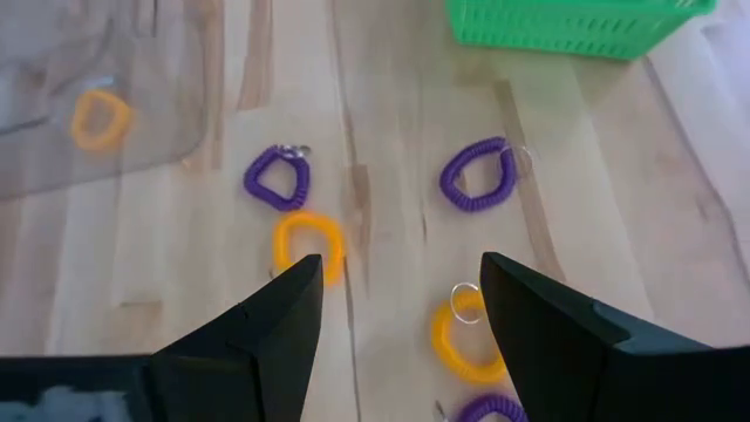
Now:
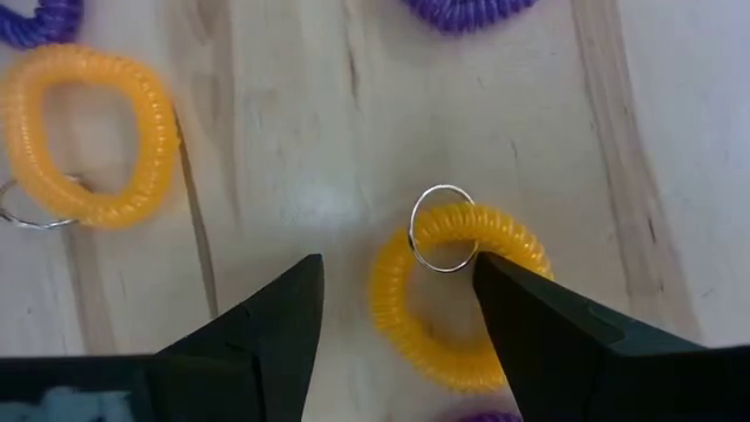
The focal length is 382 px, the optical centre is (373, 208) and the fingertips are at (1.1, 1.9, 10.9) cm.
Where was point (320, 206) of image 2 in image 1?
[406, 289]
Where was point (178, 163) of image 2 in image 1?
[342, 265]
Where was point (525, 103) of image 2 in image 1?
[501, 243]
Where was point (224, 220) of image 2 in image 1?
[361, 293]
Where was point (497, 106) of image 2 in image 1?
[489, 244]
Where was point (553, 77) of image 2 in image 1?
[514, 233]
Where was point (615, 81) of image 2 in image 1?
[541, 236]
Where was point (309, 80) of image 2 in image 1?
[405, 229]
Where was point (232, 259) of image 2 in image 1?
[363, 313]
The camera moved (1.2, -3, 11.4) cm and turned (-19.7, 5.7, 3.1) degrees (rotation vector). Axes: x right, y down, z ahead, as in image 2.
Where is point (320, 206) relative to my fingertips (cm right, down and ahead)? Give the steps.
Same point in image 1: (406, 289)
Lens distortion: small
Without the rotation = (406, 289) rotated by (19.7, -5.7, -3.1) degrees = (368, 155)
Disparity in y = 155 - 206 = -51 px
Pixels from centre = 155 - 208 = -53 px
Depth = (focal length * move down - pixels from centre * move ahead) / disparity = (382 * (-3) - (-53) * 11.4) / (-51) = (-1146 - (-604.2)) / (-51) = -541.8 / (-51) = 10.6 cm
Right of the camera = (x - centre x) * depth / focal length = (320 - 373) * 10.6 / 382 = -1.5 cm
Down from the camera = (y - centre y) * depth / focal length = (206 - 208) * 10.6 / 382 = -0.1 cm
From the fingertips = (right, down, depth) - fingertips = (-1.5, -0.1, 10.6) - (1.1, 1.9, 10.9) = (-2.6, -2.0, -0.3) cm
Would the fingertips close on that exact spot? no
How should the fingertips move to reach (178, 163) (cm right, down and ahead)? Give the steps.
Same point in image 1: (342, 265)
Lens distortion: small
Without the rotation = (342, 265) rotated by (19.7, -5.7, -3.1) degrees = (302, 135)
Disparity in x = 302 - 178 = 124 px
Pixels from centre = 302 - 373 = -71 px
Depth = (focal length * move right - pixels from centre * move ahead) / disparity = (382 * 1.2 - (-71) * 11.4) / 124 = (458.4 - (-809.4)) / 124 = 1267.8 / 124 = 10.2 cm
Right of the camera = (x - centre x) * depth / focal length = (178 - 373) * 10.2 / 382 = -5.2 cm
Down from the camera = (y - centre y) * depth / focal length = (163 - 208) * 10.2 / 382 = -1.2 cm
From the fingertips = (right, down, depth) - fingertips = (-5.2, -1.2, 10.2) - (1.1, 1.9, 10.9) = (-6.3, -3.1, -0.7) cm
Would the fingertips close on that exact spot? no
